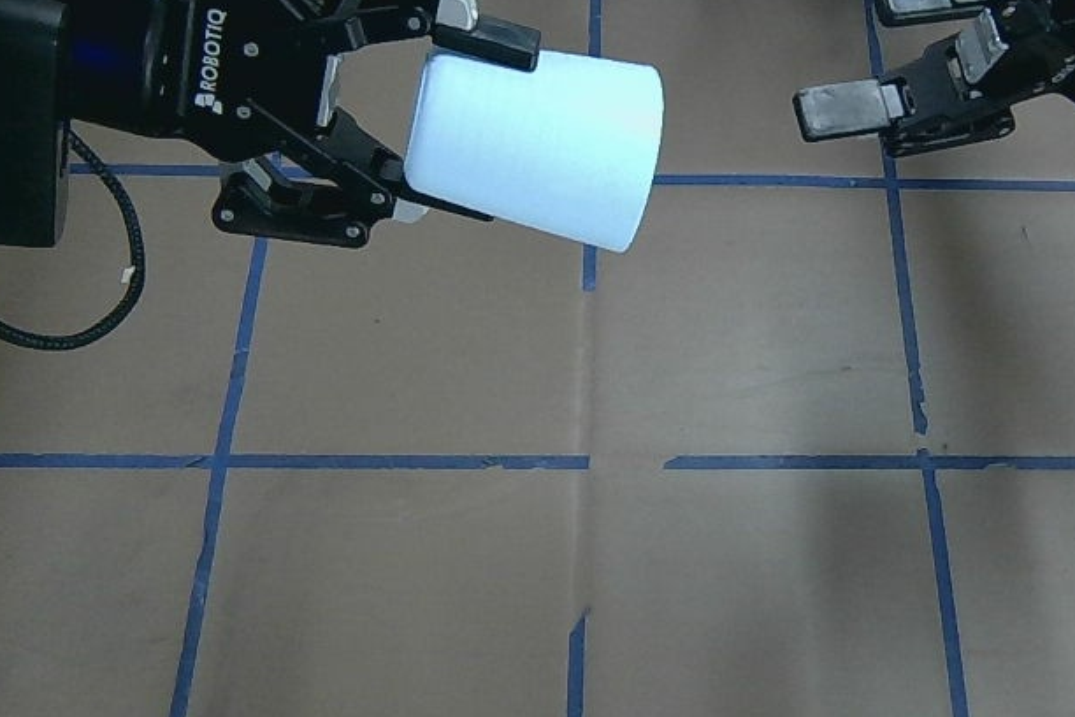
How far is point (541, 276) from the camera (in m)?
0.925
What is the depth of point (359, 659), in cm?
77.8
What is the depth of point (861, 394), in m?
0.883
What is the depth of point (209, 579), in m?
0.798
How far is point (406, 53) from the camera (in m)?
0.446
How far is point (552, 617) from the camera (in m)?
0.797
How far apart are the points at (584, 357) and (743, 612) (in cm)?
21.5
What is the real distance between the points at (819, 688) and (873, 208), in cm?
37.4
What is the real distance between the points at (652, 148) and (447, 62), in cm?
7.9
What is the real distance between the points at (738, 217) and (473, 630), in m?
0.367
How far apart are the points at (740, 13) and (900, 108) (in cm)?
57.0
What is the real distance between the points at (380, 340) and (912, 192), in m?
0.430
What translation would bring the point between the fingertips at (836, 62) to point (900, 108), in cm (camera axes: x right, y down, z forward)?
3.3, 1.0, 5.3
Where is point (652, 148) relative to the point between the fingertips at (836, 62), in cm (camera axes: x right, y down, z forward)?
-6.9, 3.4, -1.8
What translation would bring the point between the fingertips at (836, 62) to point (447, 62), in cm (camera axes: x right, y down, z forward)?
-14.1, 0.4, -2.4
